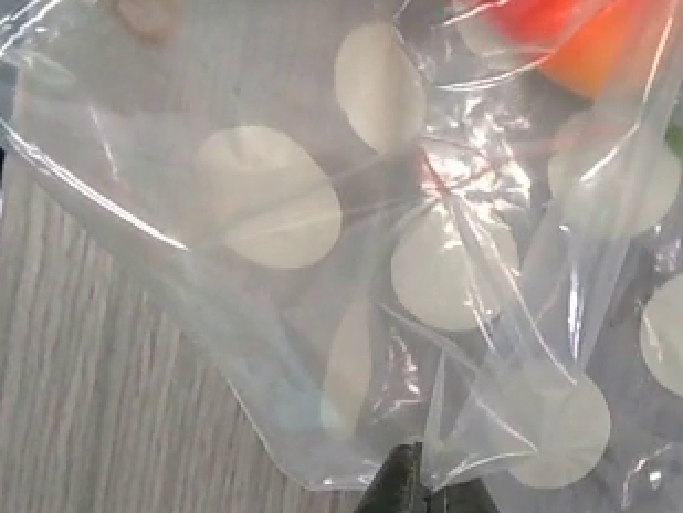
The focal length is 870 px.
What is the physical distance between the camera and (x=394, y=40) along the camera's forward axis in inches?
7.65

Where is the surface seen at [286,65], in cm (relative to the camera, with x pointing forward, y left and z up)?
(19.8, 1.1, 4.1)

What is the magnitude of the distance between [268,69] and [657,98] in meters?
0.085

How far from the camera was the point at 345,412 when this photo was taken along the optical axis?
0.658 ft

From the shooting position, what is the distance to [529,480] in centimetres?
19.3

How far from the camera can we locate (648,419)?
19.0 cm

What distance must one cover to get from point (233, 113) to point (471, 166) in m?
0.054

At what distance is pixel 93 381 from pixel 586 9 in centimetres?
13.9

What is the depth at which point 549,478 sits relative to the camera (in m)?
0.193

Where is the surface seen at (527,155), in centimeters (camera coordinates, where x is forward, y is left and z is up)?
(19.1, -4.1, 2.2)

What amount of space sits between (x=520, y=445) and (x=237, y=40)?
4.33 inches

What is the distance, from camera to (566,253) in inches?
7.48

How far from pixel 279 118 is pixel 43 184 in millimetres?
57

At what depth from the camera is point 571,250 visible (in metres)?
0.190

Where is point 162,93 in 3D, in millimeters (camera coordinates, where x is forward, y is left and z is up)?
(203, 39, 35)

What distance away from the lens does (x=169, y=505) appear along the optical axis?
208 millimetres

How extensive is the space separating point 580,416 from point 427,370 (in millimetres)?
37

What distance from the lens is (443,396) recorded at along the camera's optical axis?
0.644ft
